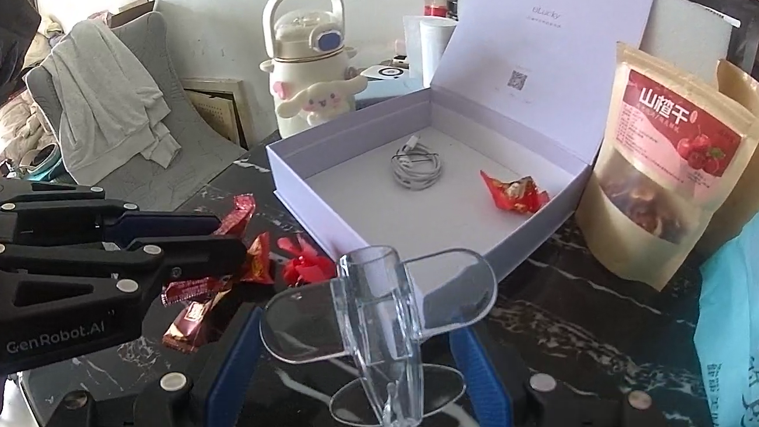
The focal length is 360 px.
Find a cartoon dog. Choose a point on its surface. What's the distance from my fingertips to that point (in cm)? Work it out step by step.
Where the fingertips would meet: pixel (358, 314), depth: about 12.9 cm
Cartoon dog: pixel (324, 101), depth: about 35.7 cm
Forward = object depth - fingertip depth = 35.7 - 12.9 = 22.8 cm
Right of the fingertips: about -3.4 cm
Down from the fingertips: about -15.3 cm
Distance = sqrt(forward^2 + right^2 + down^2) = sqrt(22.8^2 + (-3.4)^2 + (-15.3)^2) = 27.7 cm
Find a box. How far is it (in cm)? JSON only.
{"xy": [515, 101], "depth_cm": 33.8}
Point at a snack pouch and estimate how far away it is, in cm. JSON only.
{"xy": [648, 176], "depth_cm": 20.9}
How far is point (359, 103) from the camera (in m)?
0.476
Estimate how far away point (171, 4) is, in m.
0.871
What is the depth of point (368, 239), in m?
0.312
